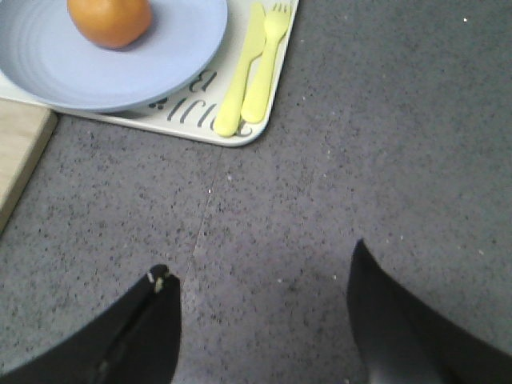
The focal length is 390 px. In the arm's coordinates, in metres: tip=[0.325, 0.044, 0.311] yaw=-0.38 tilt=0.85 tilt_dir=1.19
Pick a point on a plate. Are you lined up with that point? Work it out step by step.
Plate: pixel (70, 74)
Going straight down, the gripper lands at: (265, 353)
Error right in the picture ≈ -0.184 m
Error up in the picture ≈ 0.253 m
Picture right, in the arm's axes = (cos(yaw), sin(yaw)) = (cos(-0.38), sin(-0.38)) = (0.929, -0.371)
Picture up, in the arm's axes = (-sin(yaw), cos(yaw)) = (0.371, 0.929)
Move = error right × picture right + error up × picture up = -0.184 × (0.929, -0.371) + 0.253 × (0.371, 0.929) = (-0.077, 0.303) m
Target = tip + move = (0.325, 0.044) + (-0.077, 0.303) = (0.248, 0.347) m
Length of the move = √((-0.077)² + 0.303²) = 0.313 m
Lined up (within 0.02 m)? 0.313 ≥ 0.02, so no
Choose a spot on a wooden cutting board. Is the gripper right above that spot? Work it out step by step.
Wooden cutting board: pixel (27, 126)
Going straight down, the gripper lands at: (265, 353)
Error right in the picture ≈ -0.203 m
Error up in the picture ≈ 0.184 m
Picture right, in the arm's axes = (cos(yaw), sin(yaw)) = (cos(-0.38), sin(-0.38)) = (0.929, -0.371)
Picture up, in the arm's axes = (-sin(yaw), cos(yaw)) = (0.371, 0.929)
Move = error right × picture right + error up × picture up = -0.203 × (0.929, -0.371) + 0.184 × (0.371, 0.929) = (-0.120, 0.246) m
Target = tip + move = (0.325, 0.044) + (-0.120, 0.246) = (0.205, 0.290) m
Length of the move = √((-0.120)² + 0.246²) = 0.274 m
Lined up (within 0.02 m)? 0.274 ≥ 0.02, so no
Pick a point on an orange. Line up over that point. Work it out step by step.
Orange: pixel (110, 23)
Going straight down, the gripper lands at: (265, 353)
Error right in the picture ≈ -0.130 m
Error up in the picture ≈ 0.267 m
Picture right, in the arm's axes = (cos(yaw), sin(yaw)) = (cos(-0.38), sin(-0.38)) = (0.929, -0.371)
Picture up, in the arm's axes = (-sin(yaw), cos(yaw)) = (0.371, 0.929)
Move = error right × picture right + error up × picture up = -0.130 × (0.929, -0.371) + 0.267 × (0.371, 0.929) = (-0.022, 0.296) m
Target = tip + move = (0.325, 0.044) + (-0.022, 0.296) = (0.303, 0.340) m
Length of the move = √((-0.022)² + 0.296²) = 0.297 m
Already lined up (within 0.02 m)? 0.297 ≥ 0.02, so no
